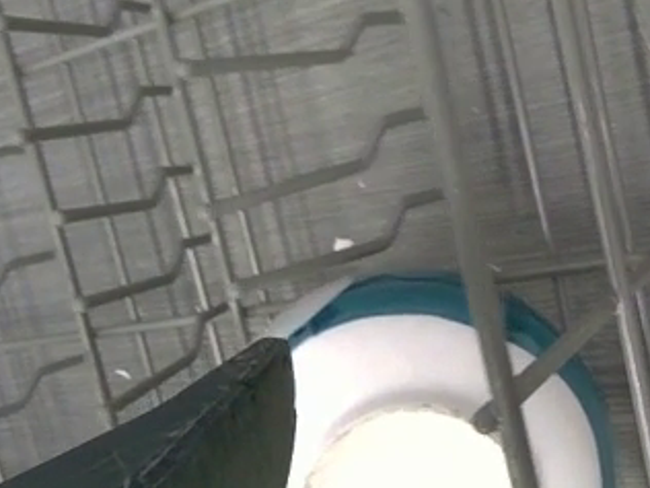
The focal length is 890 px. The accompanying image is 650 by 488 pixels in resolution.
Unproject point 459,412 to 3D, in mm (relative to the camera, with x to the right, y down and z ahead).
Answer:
(31, 39, 203)

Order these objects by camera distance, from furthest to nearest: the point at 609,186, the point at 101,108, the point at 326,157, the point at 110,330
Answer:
the point at 101,108, the point at 110,330, the point at 326,157, the point at 609,186

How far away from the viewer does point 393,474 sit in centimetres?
20.5

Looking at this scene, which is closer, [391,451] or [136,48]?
[391,451]

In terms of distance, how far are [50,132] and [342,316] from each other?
0.184 meters

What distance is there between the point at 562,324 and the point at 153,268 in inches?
7.56

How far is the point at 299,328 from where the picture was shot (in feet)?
0.758

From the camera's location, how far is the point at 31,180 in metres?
0.449

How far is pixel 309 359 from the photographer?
21.8 centimetres

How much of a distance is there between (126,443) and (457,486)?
0.117 m

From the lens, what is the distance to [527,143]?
0.303 meters

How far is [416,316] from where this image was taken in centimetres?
21.6

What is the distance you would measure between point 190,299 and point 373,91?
0.133 metres

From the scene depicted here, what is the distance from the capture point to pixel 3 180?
0.460m

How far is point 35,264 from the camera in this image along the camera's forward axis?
45.7cm

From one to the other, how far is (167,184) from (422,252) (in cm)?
12.4

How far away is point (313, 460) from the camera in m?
0.210

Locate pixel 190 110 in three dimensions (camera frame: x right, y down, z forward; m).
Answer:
(-0.052, -0.054, 0.377)

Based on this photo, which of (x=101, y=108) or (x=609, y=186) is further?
(x=101, y=108)

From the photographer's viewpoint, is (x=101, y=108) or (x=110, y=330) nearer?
(x=110, y=330)

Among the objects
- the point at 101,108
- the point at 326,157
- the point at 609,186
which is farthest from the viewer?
the point at 101,108

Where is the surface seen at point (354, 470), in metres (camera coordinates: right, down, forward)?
(0.008, 0.052, 0.207)

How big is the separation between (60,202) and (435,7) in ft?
0.698
